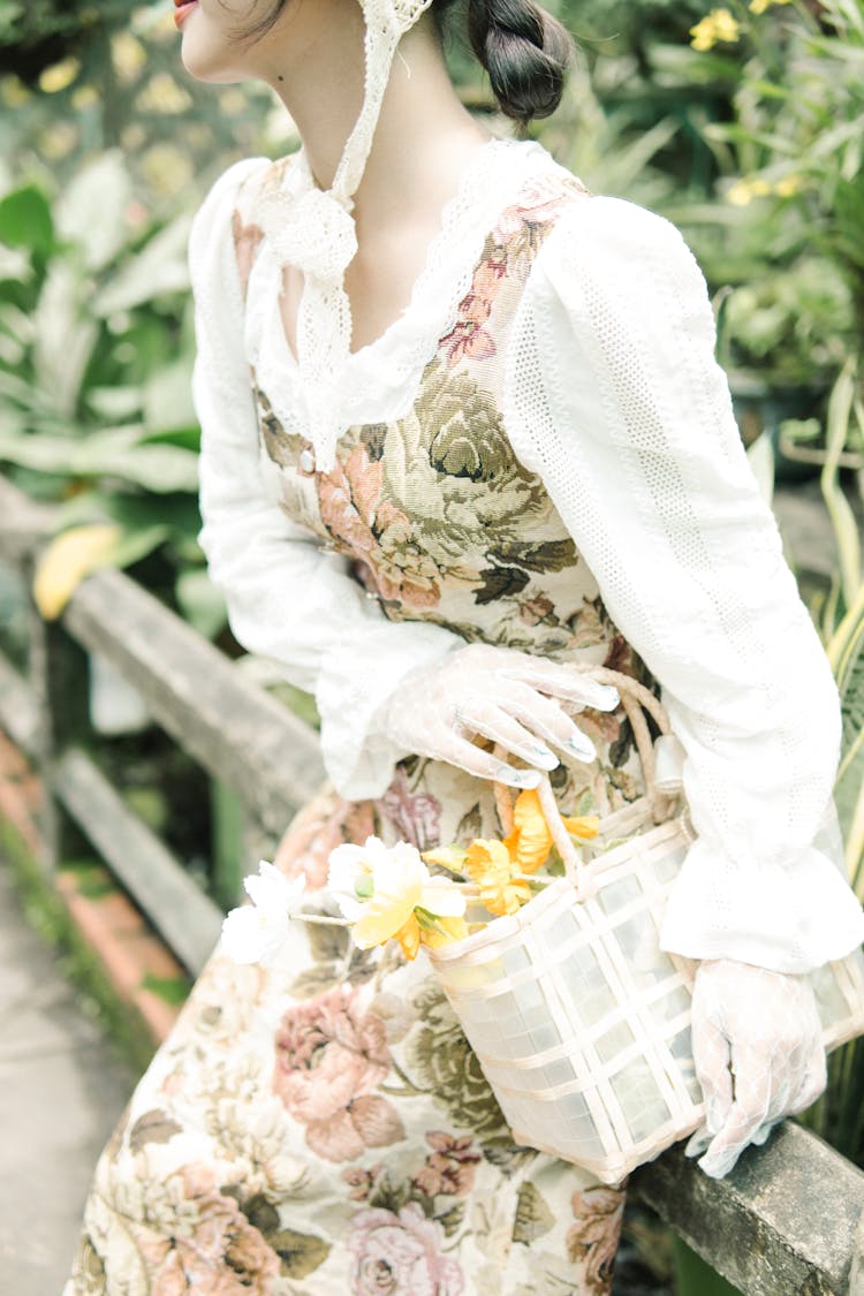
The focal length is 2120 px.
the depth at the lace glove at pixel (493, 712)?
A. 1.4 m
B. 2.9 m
A
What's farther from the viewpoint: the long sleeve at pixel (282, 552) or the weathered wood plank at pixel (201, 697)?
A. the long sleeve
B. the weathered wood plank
B
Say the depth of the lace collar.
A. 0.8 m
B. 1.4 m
B
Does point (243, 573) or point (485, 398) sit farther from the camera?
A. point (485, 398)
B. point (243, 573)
B
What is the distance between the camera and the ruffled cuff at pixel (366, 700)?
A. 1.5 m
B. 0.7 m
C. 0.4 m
A
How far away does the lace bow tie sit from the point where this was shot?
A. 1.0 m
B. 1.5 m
B
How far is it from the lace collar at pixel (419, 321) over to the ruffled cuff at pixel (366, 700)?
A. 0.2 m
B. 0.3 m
B
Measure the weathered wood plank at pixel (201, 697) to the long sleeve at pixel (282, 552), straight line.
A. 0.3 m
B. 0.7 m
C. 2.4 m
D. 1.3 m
B
